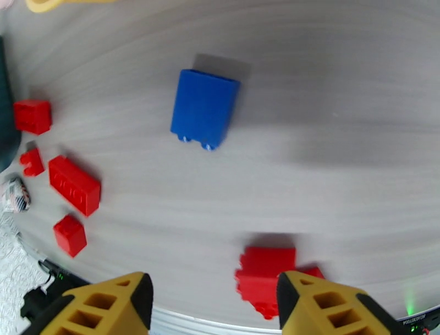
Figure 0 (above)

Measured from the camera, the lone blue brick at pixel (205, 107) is 121 millimetres away.
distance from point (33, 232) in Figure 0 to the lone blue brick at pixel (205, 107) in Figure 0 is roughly 470 millimetres
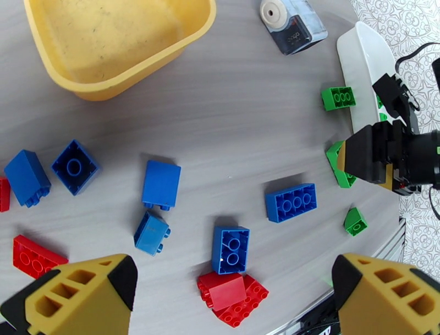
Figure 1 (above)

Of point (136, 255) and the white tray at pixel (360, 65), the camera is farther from the white tray at pixel (360, 65).
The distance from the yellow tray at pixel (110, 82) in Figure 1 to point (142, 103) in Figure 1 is 72 millimetres.
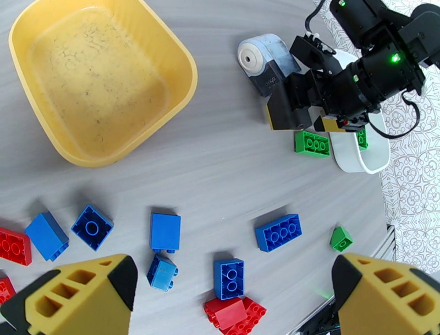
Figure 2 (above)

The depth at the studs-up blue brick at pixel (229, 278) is 250 millimetres.
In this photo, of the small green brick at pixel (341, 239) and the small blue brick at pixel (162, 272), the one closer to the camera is the small blue brick.
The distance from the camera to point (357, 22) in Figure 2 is 176 millimetres.
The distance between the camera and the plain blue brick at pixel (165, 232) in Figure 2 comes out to 230 millimetres.
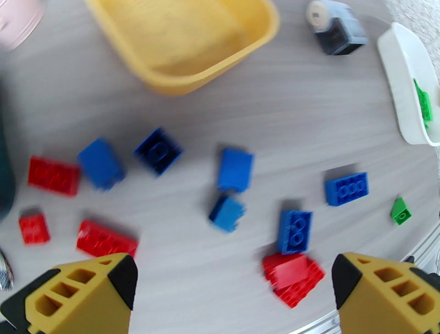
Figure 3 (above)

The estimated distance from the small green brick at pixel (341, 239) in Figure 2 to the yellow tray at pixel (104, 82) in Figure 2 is 426 millimetres.
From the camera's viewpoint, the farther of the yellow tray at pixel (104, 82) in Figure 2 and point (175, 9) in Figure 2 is point (175, 9) in Figure 2.
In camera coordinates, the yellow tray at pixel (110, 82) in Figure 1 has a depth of 139 millimetres.
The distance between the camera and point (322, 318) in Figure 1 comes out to 294 millimetres.
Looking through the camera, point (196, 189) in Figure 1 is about 231 millimetres away.
